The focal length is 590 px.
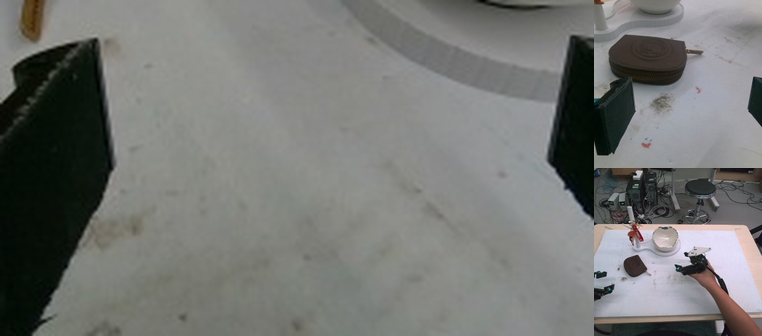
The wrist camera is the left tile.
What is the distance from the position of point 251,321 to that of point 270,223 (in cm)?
2.9

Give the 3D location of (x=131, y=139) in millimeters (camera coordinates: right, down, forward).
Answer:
(-54, -10, 192)

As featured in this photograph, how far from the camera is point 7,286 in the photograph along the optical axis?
0.074 metres

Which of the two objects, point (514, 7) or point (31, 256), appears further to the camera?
point (514, 7)

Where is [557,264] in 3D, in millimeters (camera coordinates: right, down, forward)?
(75, 27, 176)

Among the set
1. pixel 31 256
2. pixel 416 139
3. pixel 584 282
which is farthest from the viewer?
pixel 416 139

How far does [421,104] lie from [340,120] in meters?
0.030

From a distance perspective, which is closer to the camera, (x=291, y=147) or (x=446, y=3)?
(x=291, y=147)

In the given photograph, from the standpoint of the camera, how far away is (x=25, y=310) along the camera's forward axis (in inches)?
3.11

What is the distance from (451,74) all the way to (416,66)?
0.043ft

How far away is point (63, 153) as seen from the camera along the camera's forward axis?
0.296 feet

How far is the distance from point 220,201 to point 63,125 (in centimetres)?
9.3

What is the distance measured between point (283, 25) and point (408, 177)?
79 millimetres

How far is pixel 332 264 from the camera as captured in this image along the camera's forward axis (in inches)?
6.76

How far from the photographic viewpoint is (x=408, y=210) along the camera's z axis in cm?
18.3

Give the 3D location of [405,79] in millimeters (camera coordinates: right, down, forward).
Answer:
(39, -32, 213)

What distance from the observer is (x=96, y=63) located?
0.104 metres

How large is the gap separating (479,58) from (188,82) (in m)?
0.102

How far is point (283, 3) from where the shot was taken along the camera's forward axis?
0.759ft

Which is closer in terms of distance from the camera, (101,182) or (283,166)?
(101,182)

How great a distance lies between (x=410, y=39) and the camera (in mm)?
213

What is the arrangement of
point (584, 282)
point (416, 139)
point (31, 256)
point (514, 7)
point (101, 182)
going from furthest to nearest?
point (514, 7)
point (416, 139)
point (584, 282)
point (101, 182)
point (31, 256)

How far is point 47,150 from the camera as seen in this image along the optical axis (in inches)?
3.33
